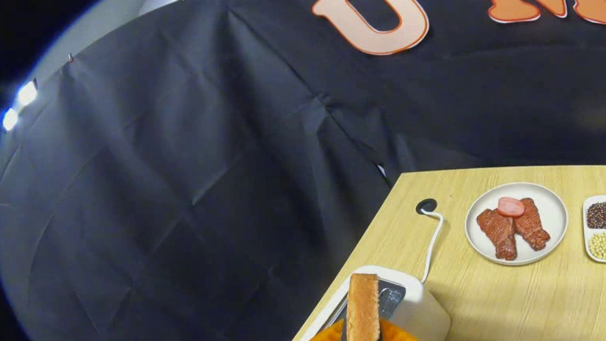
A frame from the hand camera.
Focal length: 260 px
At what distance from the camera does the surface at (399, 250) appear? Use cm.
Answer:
51.3 cm.
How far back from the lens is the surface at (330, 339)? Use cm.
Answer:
10.1 cm.
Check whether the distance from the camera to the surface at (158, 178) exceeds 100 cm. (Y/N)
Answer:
N.
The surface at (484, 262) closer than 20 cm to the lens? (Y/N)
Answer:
N.
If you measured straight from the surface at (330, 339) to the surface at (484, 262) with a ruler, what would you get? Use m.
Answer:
0.397 m.
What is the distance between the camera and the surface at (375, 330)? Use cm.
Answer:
10.3 cm.
